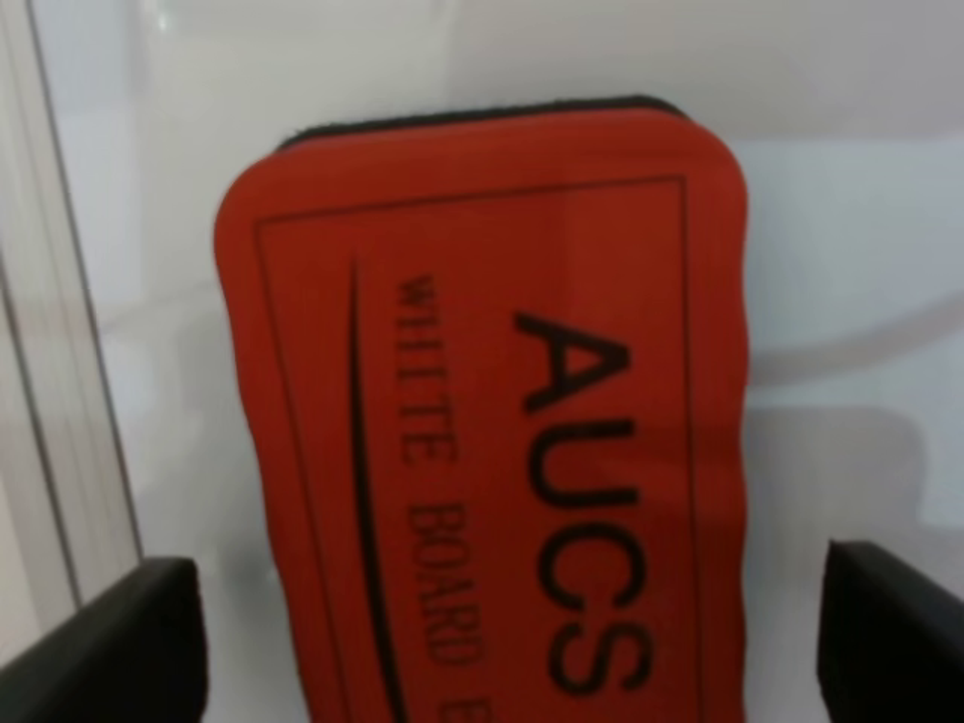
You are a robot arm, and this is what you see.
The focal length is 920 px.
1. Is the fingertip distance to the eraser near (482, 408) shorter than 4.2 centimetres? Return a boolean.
true
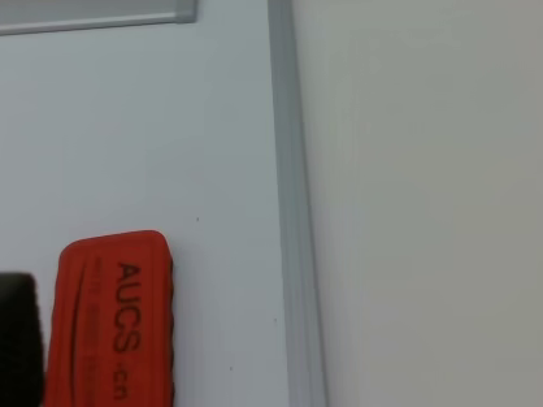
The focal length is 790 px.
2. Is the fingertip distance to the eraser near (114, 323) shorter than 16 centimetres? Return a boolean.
false
